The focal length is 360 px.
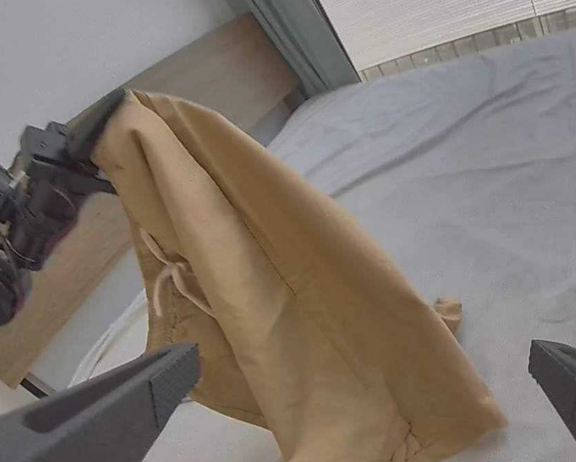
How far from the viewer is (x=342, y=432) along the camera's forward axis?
0.334m

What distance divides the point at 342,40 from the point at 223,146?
4.297ft

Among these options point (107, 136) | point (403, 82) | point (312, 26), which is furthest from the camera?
point (312, 26)

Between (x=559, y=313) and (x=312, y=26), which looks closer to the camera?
(x=559, y=313)

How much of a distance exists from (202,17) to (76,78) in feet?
1.935

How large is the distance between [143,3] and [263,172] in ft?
4.042

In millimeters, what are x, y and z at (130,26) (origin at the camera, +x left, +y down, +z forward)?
(586, -681, 1097)

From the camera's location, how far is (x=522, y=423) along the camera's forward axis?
0.290m

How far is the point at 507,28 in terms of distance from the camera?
952mm

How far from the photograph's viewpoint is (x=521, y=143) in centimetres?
55.2

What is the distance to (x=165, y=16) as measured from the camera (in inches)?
46.70

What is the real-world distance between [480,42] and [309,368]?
1258mm

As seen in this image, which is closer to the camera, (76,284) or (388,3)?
(76,284)

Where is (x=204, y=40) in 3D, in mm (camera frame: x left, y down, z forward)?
(338, -690, 1219)

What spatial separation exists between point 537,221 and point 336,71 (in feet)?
3.762

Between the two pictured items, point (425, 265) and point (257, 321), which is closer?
point (257, 321)

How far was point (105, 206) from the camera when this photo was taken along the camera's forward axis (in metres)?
1.005

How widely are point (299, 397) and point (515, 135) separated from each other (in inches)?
23.37

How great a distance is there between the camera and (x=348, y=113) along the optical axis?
115.7 centimetres

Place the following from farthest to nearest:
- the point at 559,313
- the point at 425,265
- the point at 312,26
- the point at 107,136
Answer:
1. the point at 312,26
2. the point at 425,265
3. the point at 559,313
4. the point at 107,136

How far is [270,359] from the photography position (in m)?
0.317

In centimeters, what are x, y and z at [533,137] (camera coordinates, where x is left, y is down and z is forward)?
(-45.4, -16.4, 54.2)

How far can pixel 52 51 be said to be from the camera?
93.0 centimetres
